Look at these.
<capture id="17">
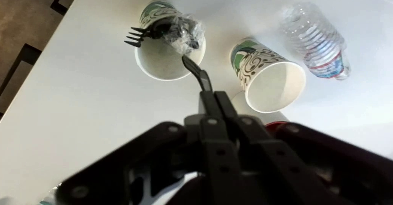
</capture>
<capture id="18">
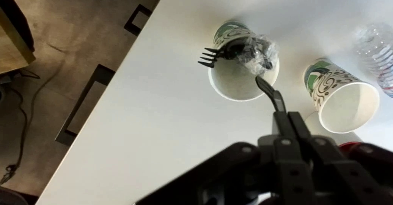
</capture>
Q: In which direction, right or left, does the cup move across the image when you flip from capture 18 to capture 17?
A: Left.
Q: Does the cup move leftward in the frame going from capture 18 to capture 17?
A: Yes.
